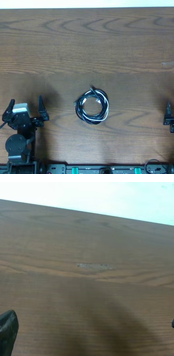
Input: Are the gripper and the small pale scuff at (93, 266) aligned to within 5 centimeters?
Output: No.
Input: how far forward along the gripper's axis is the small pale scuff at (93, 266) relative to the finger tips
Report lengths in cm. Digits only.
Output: 26.5
